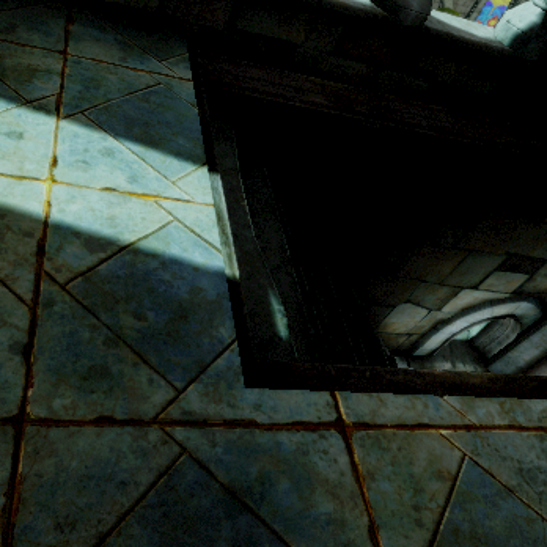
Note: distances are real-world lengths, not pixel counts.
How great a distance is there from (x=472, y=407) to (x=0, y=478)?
152 cm

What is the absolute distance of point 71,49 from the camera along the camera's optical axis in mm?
2407

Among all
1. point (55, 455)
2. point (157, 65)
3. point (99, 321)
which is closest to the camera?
point (55, 455)

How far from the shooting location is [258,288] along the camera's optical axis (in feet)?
7.26

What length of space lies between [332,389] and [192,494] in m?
0.64

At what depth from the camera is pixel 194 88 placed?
262 centimetres

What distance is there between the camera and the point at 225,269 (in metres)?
1.85

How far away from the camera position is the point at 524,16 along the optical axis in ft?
11.5

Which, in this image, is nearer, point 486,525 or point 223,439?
point 223,439

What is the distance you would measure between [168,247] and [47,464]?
868 millimetres

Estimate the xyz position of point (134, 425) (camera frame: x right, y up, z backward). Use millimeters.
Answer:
(-383, -415, -1310)

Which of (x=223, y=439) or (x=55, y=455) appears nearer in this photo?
(x=55, y=455)

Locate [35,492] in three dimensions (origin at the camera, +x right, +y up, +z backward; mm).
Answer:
(-567, -522, -1103)

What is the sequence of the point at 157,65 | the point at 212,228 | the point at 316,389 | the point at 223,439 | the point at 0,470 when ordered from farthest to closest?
1. the point at 157,65
2. the point at 212,228
3. the point at 316,389
4. the point at 223,439
5. the point at 0,470

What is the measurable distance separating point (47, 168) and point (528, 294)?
5394 millimetres

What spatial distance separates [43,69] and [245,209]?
1139 millimetres

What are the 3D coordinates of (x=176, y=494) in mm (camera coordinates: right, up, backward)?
(-251, -568, -1236)

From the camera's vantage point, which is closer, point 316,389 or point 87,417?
point 87,417

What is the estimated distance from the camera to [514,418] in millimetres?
1887

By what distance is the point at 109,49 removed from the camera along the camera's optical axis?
2.53 m

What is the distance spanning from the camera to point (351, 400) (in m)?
1.66

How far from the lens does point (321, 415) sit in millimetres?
1572

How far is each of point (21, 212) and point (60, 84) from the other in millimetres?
854
